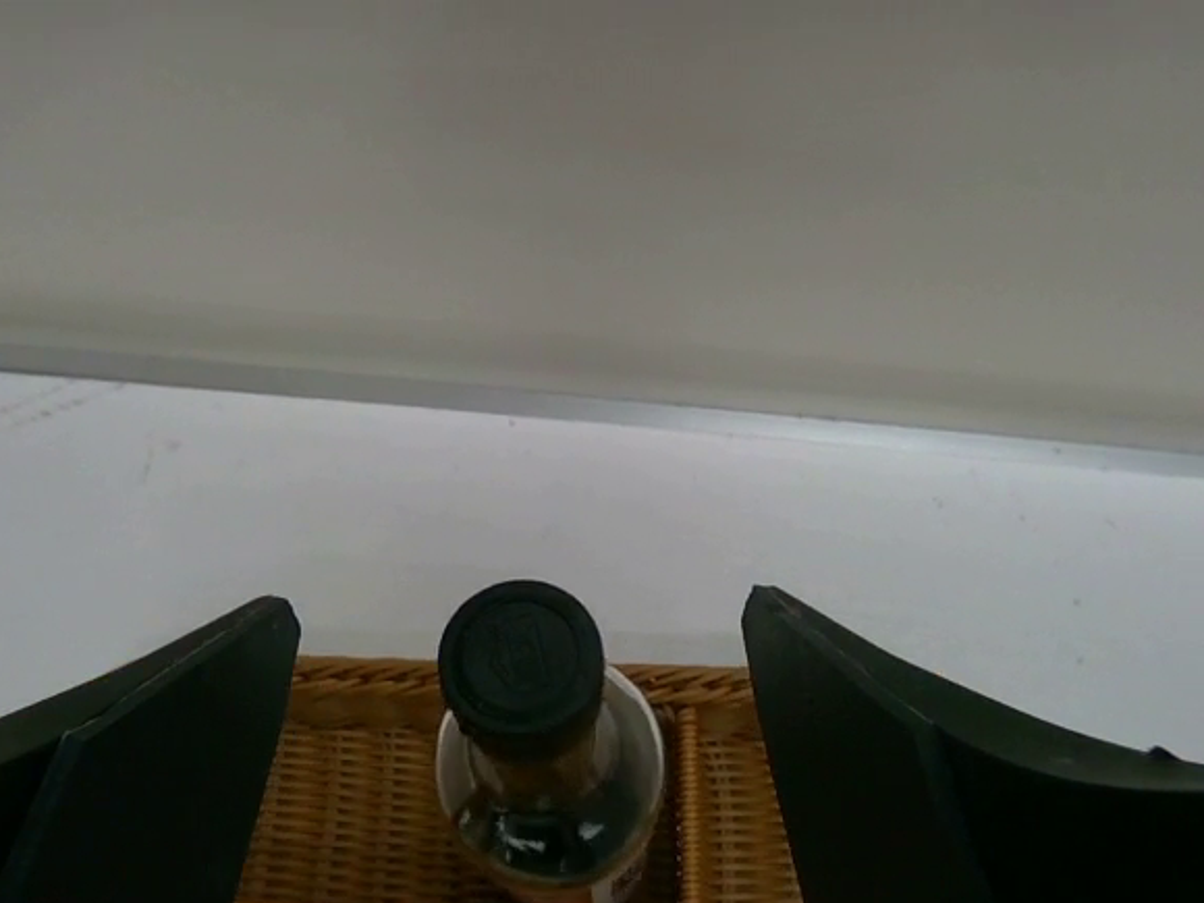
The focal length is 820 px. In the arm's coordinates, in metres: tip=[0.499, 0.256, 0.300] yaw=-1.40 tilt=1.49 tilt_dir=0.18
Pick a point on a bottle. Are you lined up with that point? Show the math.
Bottle: at (549, 748)
Where the gripper would land if lowered straight down: (522, 630)
Error right in the image: about 0.003 m
Error up in the image: about -0.018 m
Image right, in the arm's axes = (cos(yaw), sin(yaw)) = (cos(-1.40), sin(-1.40)) = (0.170, -0.985)
Image up, in the arm's axes = (-sin(yaw), cos(yaw)) = (0.985, 0.170)
Move = error right * image right + error up * image up = 0.003 * (0.170, -0.985) + (-0.018) * (0.985, 0.170) = (-0.017, -0.006) m
Target = tip + move = (0.499, 0.256) + (-0.017, -0.006) = (0.482, 0.250) m
Length of the move = sqrt((-0.017)^2 + (-0.006)^2) = 0.018 m
Lined up (within 0.02 m)? 0.018 < 0.02, so yes
